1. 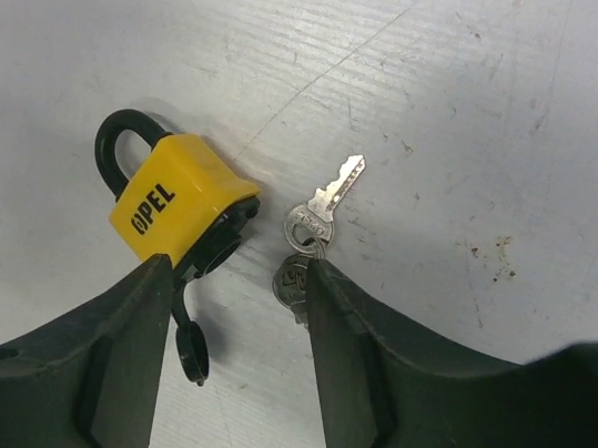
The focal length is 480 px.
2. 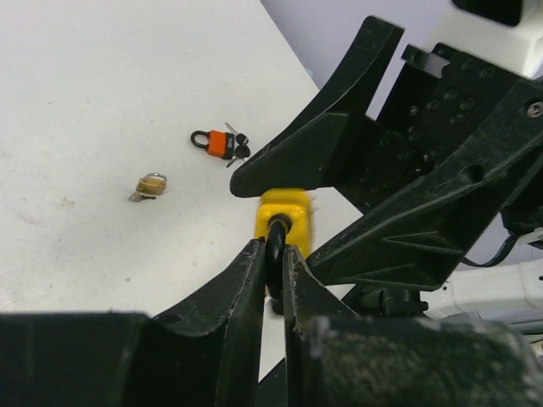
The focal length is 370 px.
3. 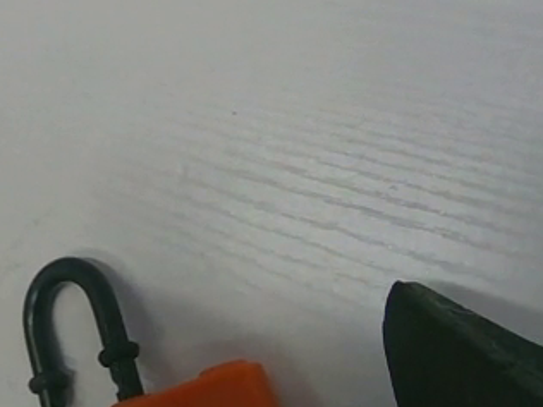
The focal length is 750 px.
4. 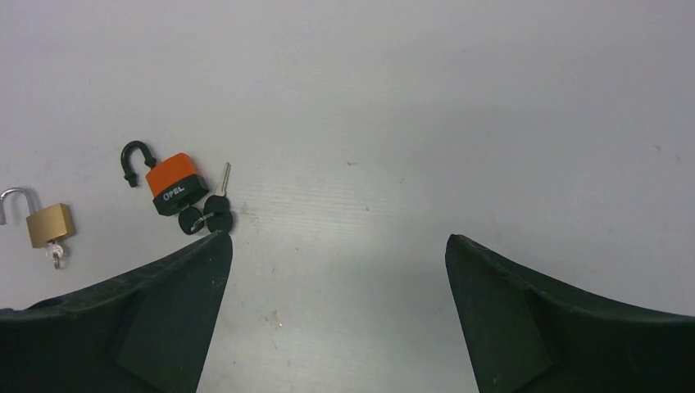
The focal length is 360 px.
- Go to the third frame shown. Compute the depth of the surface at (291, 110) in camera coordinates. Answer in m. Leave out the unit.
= 0.178
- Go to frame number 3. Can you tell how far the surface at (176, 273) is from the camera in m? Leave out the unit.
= 0.186
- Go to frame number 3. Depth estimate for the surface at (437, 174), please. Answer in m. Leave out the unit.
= 0.167
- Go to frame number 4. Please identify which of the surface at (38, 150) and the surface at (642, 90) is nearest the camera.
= surface at (642, 90)
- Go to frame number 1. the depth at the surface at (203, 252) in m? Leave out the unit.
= 0.161
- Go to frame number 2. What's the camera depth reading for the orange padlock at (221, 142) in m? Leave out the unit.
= 0.626
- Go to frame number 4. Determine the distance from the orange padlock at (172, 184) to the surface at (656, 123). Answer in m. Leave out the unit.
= 0.418
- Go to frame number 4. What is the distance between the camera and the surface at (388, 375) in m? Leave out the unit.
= 0.296
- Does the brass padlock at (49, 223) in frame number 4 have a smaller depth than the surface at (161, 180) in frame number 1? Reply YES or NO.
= NO
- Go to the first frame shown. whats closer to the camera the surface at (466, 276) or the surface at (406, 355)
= surface at (406, 355)
